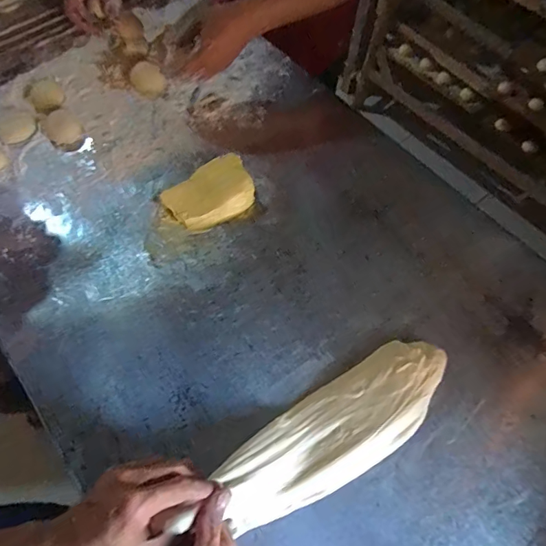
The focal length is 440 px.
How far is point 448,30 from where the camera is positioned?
5.672 feet

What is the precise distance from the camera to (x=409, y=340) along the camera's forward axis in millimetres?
560

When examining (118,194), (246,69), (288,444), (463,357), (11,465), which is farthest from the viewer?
(11,465)

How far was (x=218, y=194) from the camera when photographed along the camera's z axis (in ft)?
1.993

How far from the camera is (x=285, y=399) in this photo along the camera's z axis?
510 mm

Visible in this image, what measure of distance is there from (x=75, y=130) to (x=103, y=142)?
0.058 metres

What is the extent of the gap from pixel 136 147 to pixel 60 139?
12.9 cm

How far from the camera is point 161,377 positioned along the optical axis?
511 millimetres

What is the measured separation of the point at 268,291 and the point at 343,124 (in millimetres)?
331

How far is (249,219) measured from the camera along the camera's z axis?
0.620 m

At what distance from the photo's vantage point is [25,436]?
137.5cm

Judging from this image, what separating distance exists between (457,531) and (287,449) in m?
0.189

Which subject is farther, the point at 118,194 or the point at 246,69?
the point at 246,69

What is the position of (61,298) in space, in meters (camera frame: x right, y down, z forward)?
(-0.277, 0.033, 0.550)

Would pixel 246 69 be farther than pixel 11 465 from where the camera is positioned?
No

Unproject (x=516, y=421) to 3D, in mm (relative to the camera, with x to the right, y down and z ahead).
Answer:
(276, 169, 535)

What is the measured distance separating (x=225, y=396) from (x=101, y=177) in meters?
0.381

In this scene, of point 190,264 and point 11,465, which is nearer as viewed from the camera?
point 190,264

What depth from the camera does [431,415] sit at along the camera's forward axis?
52.4 centimetres

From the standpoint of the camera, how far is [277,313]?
55.7cm

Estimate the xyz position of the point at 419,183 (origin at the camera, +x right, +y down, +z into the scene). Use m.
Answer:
(0.221, -0.138, 0.683)

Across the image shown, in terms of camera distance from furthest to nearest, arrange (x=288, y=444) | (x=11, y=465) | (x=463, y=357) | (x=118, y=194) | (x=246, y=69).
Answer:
1. (x=11, y=465)
2. (x=246, y=69)
3. (x=118, y=194)
4. (x=463, y=357)
5. (x=288, y=444)

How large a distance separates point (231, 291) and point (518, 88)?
147.6 centimetres
